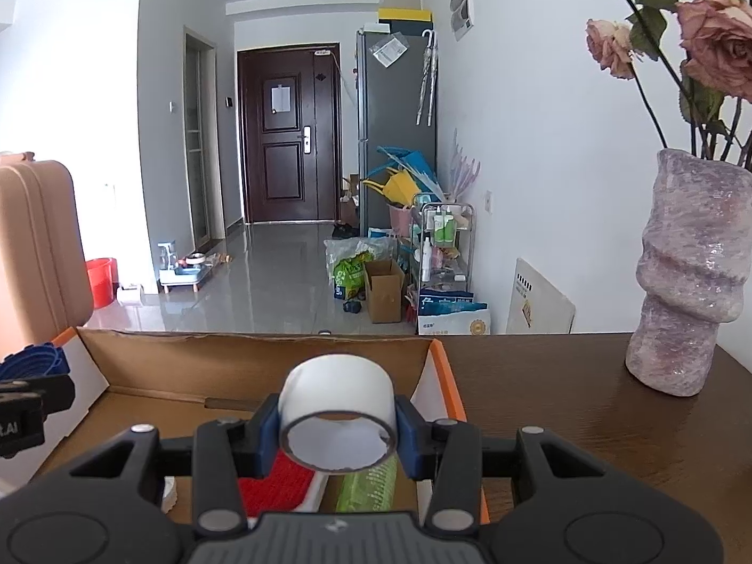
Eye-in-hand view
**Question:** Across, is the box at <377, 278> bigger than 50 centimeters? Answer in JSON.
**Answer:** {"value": false}

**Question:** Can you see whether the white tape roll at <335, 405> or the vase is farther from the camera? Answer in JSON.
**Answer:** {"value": "vase"}

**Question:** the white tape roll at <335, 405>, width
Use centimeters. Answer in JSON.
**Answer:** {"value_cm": 3.5}

